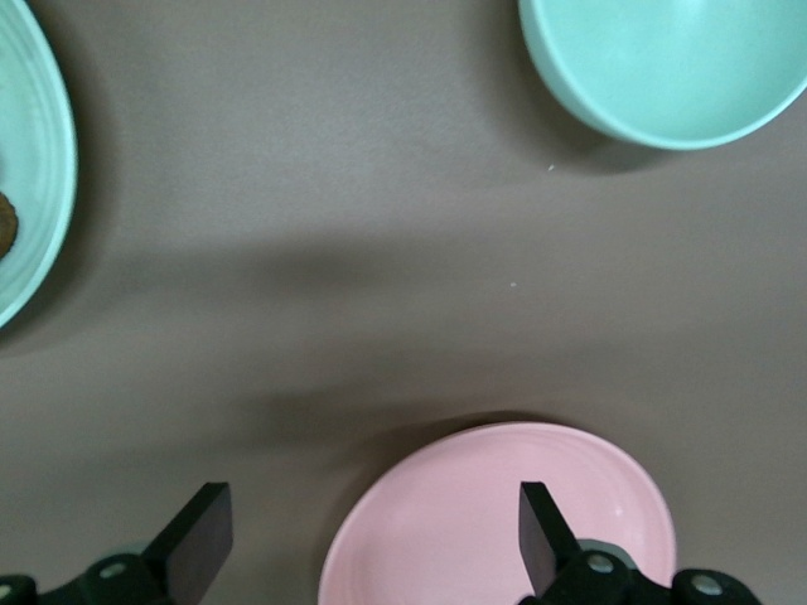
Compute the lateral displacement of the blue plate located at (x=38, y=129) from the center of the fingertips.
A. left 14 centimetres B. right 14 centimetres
A
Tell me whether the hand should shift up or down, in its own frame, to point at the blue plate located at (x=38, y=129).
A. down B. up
B
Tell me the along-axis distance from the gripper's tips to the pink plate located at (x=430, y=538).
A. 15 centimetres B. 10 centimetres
B
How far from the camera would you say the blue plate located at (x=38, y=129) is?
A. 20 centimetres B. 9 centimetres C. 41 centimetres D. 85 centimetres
A
